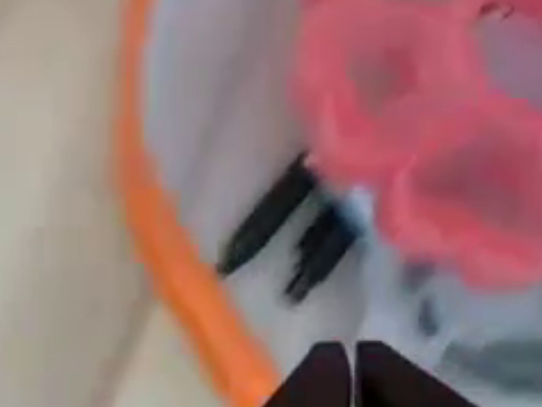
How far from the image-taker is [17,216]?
0.21 meters

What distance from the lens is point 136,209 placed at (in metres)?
0.22

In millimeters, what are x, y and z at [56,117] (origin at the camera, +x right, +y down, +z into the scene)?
(-62, -25, 216)

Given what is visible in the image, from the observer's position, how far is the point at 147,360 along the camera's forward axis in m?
0.22

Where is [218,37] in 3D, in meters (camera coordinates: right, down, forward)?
(-0.016, -0.051, 0.230)

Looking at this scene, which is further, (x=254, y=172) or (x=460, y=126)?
(x=254, y=172)

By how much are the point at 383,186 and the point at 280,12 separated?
8.2 centimetres

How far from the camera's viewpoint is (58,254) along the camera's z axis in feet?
0.70

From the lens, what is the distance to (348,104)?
184 mm

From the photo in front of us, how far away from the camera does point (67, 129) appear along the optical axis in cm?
21.7

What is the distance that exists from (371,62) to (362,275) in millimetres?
76

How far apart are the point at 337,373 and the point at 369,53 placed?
0.368ft

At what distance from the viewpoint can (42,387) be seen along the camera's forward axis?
0.21 m

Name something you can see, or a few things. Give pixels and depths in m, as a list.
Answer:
- pink round pill box [524, 53]: 0.182 m

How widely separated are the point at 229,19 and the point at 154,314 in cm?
9.3

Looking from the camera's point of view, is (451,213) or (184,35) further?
(184,35)

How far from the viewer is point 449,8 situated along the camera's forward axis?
179 mm
